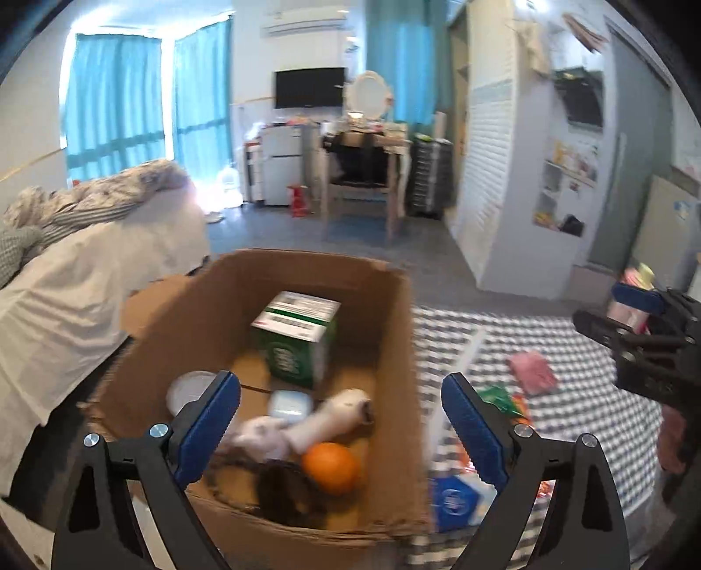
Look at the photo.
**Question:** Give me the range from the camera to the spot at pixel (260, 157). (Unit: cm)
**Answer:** Approximately 216.5 cm

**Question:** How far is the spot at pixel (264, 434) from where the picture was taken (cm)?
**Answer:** Approximately 21.8 cm

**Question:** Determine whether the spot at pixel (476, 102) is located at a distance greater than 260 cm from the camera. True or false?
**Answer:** False

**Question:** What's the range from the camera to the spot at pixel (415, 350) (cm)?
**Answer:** Approximately 20.0 cm

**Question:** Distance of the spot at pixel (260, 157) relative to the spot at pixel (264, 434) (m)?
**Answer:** Approximately 2.515 m

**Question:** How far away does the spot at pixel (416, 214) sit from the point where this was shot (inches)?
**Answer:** Approximately 89.3 in

